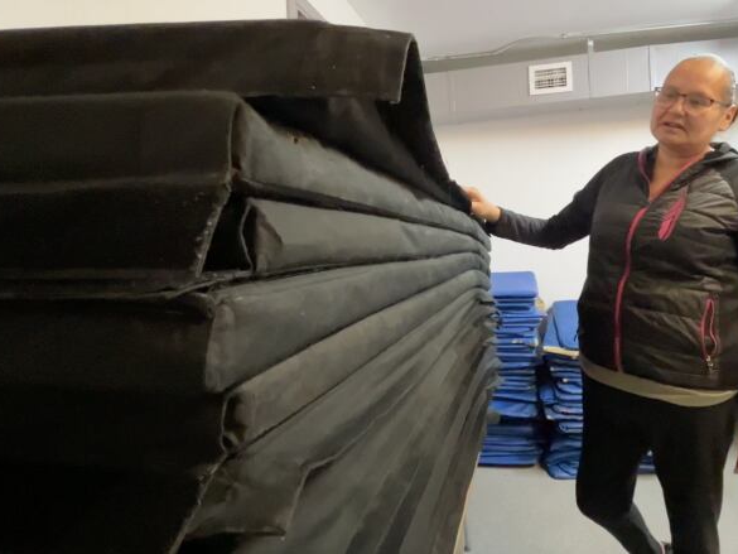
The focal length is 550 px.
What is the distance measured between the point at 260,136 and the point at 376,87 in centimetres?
10

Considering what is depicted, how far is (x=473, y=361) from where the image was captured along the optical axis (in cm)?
101

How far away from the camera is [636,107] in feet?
10.7

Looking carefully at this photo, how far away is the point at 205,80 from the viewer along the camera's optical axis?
1.01 feet

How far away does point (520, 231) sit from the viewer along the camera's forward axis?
5.12 ft

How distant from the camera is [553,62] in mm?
3060

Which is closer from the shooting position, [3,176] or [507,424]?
[3,176]

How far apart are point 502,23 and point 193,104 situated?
2859 mm

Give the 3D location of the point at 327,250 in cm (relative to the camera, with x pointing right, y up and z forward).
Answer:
(-3, 2, 37)

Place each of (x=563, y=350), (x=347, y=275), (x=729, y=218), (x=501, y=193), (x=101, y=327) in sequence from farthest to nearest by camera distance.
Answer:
(x=501, y=193), (x=563, y=350), (x=729, y=218), (x=347, y=275), (x=101, y=327)

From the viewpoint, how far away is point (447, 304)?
31.0 inches

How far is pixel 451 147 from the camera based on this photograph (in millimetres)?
3627

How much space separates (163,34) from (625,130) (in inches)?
139

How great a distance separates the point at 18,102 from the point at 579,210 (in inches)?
58.7

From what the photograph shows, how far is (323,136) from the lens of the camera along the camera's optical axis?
38 cm

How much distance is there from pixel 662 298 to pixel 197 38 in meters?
1.18

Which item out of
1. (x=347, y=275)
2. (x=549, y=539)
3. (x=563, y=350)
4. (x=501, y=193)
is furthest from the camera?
(x=501, y=193)

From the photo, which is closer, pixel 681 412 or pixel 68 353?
pixel 68 353

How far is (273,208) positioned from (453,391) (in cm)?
55

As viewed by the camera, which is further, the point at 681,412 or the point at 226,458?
the point at 681,412

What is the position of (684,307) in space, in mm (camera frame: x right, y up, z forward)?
(702, -68, 1181)

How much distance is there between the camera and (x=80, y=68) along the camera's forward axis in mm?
315

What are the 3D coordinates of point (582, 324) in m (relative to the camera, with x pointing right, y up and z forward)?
(0.55, -0.12, 1.39)
